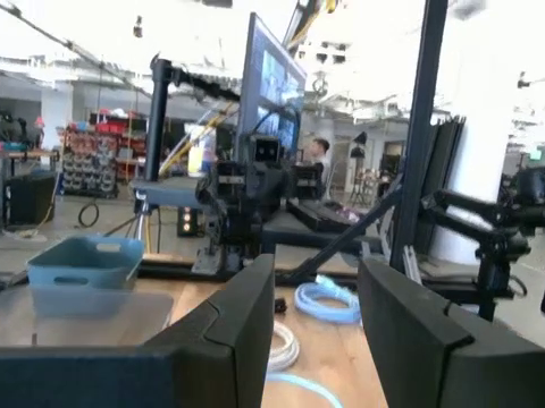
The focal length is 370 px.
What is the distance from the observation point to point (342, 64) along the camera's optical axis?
4.063m

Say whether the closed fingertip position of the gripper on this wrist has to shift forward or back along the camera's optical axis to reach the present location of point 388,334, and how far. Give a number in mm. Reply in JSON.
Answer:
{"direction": "back", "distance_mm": 27}

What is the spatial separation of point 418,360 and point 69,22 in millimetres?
4884

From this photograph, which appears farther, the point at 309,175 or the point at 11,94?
the point at 11,94

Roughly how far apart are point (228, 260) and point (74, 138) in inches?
162.15

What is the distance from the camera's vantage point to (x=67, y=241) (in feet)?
2.119

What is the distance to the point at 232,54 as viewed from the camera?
13.597 ft

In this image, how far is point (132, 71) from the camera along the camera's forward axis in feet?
13.854

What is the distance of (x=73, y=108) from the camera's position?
4.338m

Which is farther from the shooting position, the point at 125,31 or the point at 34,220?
the point at 125,31

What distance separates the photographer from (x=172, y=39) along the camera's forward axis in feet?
13.352

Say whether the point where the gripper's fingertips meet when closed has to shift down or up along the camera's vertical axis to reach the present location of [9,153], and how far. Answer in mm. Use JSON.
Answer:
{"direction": "up", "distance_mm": 503}

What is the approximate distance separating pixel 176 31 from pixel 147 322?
13.810 ft

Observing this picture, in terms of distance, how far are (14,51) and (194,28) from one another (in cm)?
199.0

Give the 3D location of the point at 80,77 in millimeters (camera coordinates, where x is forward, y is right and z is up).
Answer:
(4239, -2189, 1441)

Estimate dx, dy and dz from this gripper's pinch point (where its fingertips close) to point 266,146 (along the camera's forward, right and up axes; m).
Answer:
(0.466, -0.023, 0.109)

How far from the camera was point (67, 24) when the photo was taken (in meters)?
3.979

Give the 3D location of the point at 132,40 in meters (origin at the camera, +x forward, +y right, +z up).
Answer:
(4.079, -1.538, 1.802)

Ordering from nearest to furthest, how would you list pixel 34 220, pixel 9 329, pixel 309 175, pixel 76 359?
pixel 76 359 → pixel 9 329 → pixel 309 175 → pixel 34 220

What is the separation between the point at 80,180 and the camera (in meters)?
4.184

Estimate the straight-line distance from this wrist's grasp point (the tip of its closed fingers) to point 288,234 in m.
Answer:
0.683

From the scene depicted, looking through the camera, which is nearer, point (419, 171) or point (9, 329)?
point (9, 329)

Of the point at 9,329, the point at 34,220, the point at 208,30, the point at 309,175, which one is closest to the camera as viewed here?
the point at 9,329

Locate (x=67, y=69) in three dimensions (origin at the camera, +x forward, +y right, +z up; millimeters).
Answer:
(4192, -2305, 1514)

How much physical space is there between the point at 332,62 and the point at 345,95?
390 millimetres

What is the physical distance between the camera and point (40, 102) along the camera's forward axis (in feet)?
14.183

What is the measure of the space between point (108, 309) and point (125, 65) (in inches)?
171.03
